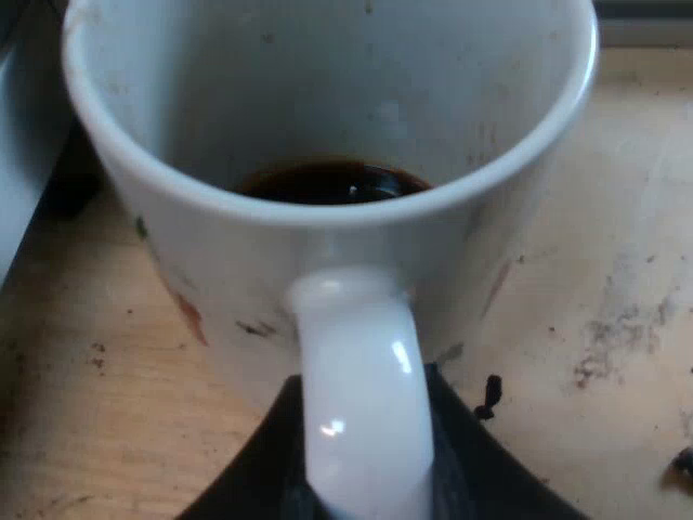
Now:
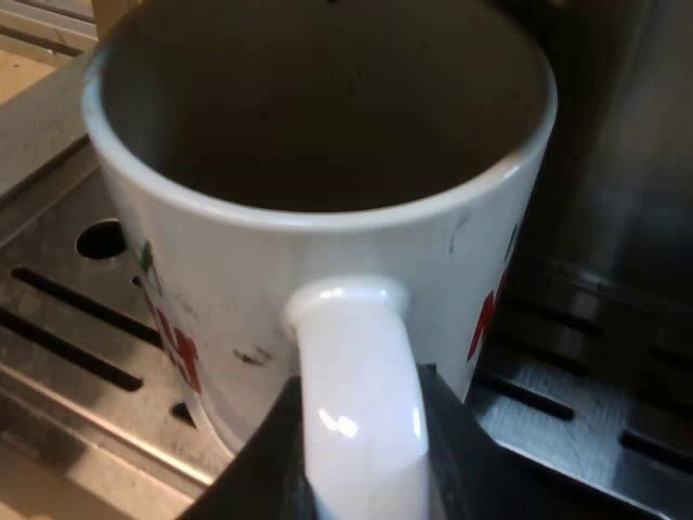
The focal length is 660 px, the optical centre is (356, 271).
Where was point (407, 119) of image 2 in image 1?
out of view
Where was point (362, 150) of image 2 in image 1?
out of view
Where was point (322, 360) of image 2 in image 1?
moved
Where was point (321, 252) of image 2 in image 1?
moved
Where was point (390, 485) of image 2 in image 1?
moved
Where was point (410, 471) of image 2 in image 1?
moved
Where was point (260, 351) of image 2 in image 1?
moved
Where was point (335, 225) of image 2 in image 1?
moved
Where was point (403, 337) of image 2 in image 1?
moved
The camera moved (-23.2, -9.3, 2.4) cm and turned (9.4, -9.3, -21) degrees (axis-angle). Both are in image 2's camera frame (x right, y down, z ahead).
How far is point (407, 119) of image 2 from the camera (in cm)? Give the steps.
Same point in image 1: out of view, so can't triangulate
Estimated depth ≈ 17.5 cm
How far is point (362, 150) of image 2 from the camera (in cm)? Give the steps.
Same point in image 1: out of view, so can't triangulate
Estimated depth ≈ 18.5 cm
